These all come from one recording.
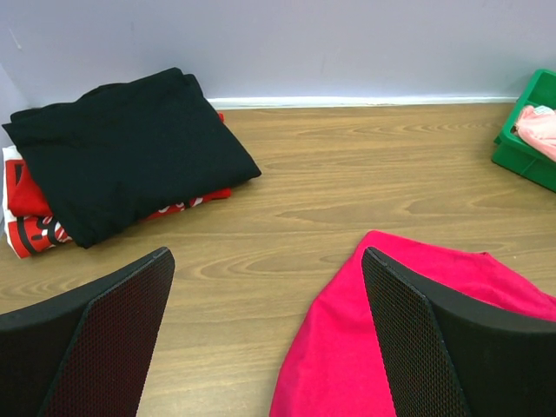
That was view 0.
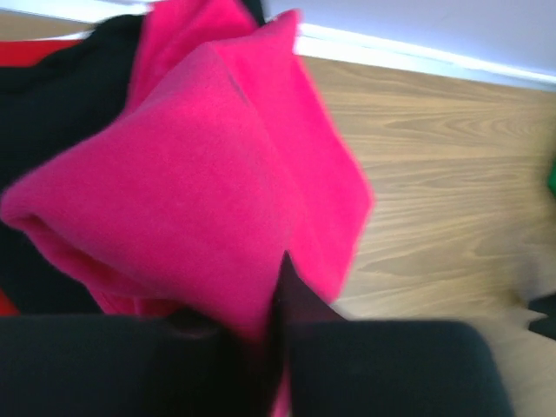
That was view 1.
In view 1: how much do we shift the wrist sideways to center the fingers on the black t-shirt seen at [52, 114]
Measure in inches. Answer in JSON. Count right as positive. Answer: {"right_in": -4.8}
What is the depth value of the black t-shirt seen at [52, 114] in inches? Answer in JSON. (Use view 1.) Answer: {"answer_in": 7.5}
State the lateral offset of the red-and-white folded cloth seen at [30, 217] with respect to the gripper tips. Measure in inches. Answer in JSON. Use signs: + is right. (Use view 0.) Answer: {"right_in": -11.5}
